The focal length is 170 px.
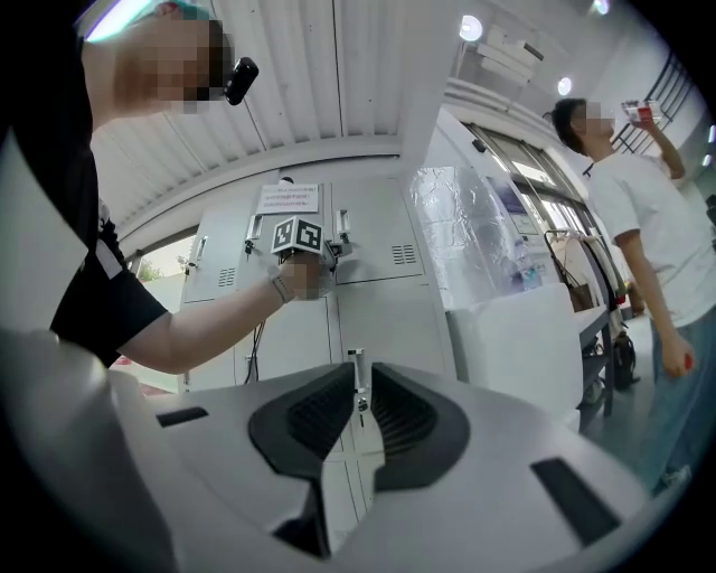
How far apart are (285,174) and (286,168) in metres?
0.09

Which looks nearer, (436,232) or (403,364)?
(403,364)

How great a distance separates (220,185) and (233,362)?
1.80 metres

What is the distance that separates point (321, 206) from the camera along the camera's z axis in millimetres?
562

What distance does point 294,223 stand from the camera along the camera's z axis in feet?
0.94

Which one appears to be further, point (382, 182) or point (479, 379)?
point (382, 182)

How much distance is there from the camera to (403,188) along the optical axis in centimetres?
59.5

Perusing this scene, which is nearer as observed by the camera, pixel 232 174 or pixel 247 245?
pixel 247 245

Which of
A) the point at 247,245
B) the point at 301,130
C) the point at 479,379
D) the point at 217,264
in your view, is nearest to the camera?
the point at 479,379

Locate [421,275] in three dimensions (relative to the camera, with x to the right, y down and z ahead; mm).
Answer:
(177, -20, 477)

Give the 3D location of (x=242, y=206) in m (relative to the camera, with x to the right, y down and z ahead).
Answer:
(-0.482, -0.312, 0.575)

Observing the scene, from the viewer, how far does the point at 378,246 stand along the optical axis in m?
0.51

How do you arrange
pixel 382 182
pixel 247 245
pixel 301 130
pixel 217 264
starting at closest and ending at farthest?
pixel 247 245
pixel 217 264
pixel 382 182
pixel 301 130

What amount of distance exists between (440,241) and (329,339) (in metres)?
0.49

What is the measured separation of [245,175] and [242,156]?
25.3 cm

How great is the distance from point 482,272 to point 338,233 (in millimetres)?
522

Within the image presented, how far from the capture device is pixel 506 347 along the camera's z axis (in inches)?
14.20

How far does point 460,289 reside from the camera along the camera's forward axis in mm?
508

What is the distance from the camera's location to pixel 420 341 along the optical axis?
41.5cm

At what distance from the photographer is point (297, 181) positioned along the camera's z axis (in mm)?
1257

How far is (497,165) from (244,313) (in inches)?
99.95

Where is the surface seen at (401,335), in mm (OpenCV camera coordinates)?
(105, 135, 421)

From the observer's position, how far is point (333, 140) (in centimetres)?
127.6
